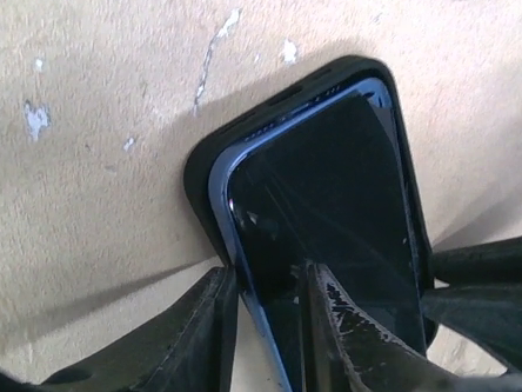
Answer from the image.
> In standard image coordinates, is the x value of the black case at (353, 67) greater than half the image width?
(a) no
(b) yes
b
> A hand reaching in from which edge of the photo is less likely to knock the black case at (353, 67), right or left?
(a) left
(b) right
a
